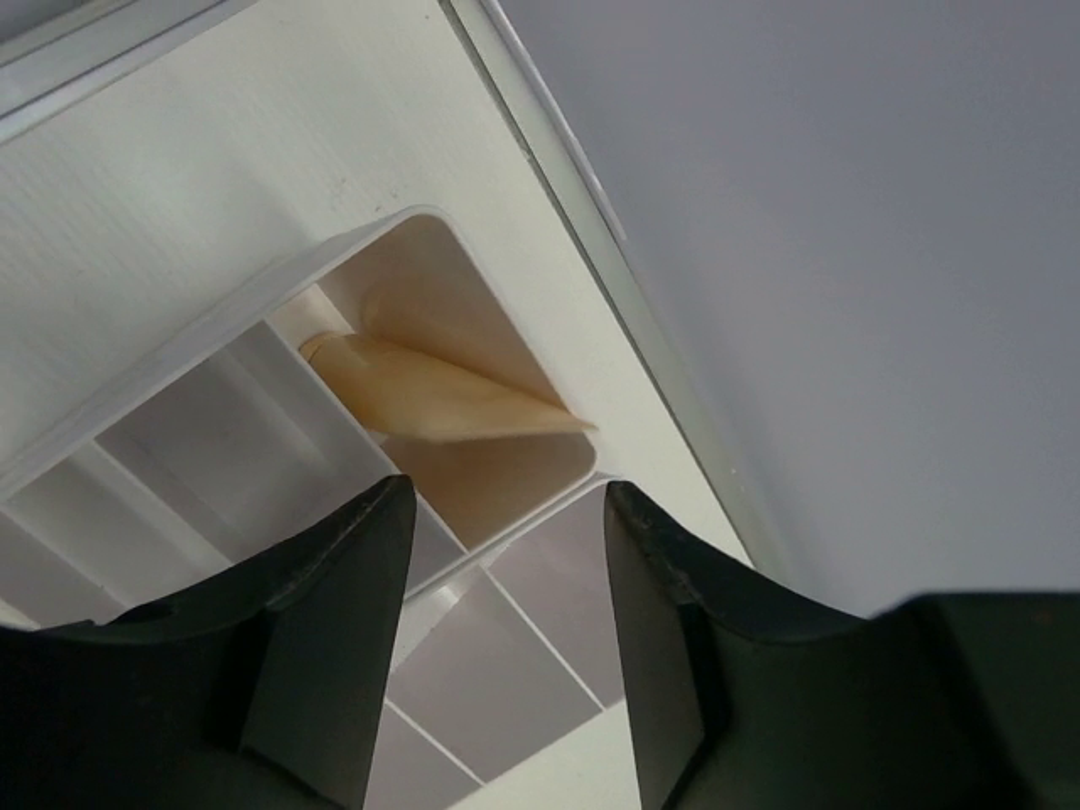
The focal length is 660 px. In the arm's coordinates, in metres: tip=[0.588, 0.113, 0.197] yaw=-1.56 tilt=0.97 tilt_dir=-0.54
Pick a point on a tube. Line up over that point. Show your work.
Tube: at (441, 394)
Going straight down, the gripper lands at: (294, 423)
Error right in the image ≈ 0.010 m
Error up in the image ≈ 0.019 m
Image right, in the arm's axes = (cos(yaw), sin(yaw)) = (cos(-1.56), sin(-1.56)) = (0.011, -1.000)
Image up, in the arm's axes = (-sin(yaw), cos(yaw)) = (1.000, 0.011)
Move = error right * image right + error up * image up = 0.010 * (0.011, -1.000) + 0.019 * (1.000, 0.011) = (0.019, -0.010) m
Goal = tip + move = (0.588, 0.113) + (0.019, -0.010) = (0.607, 0.103) m
Distance to move = sqrt(0.019^2 + (-0.010)^2) = 0.021 m
Already lined up (within 0.02 m)? 0.021 >= 0.02, so no
